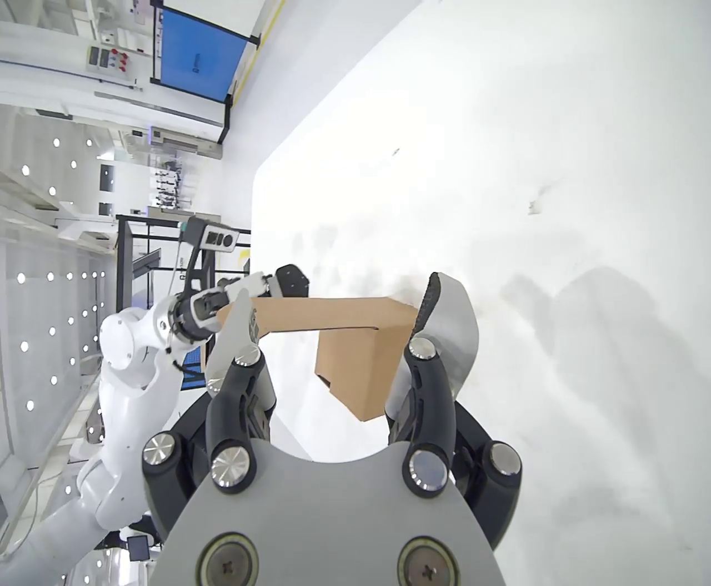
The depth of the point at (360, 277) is 34.2cm.
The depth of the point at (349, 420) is 34.8cm.
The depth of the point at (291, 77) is 204.9cm.
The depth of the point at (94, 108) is 257.1cm.
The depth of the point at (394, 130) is 29.4cm.
